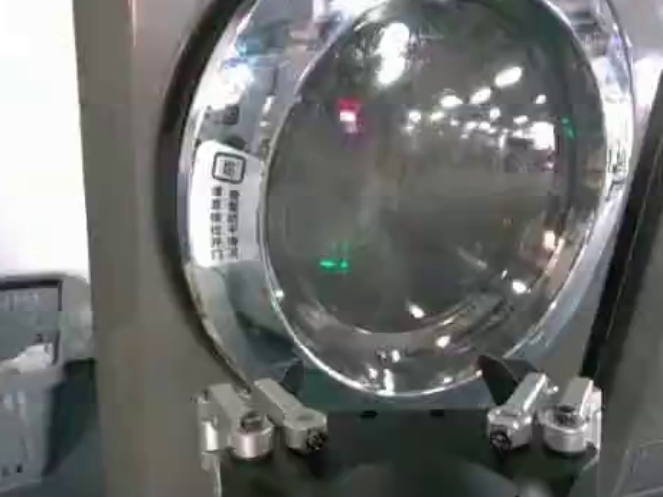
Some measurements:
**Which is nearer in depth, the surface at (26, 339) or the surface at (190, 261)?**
the surface at (190, 261)

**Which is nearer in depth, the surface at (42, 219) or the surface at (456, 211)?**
the surface at (456, 211)

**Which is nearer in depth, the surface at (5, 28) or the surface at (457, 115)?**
the surface at (457, 115)

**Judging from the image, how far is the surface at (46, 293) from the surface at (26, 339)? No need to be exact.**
11 centimeters

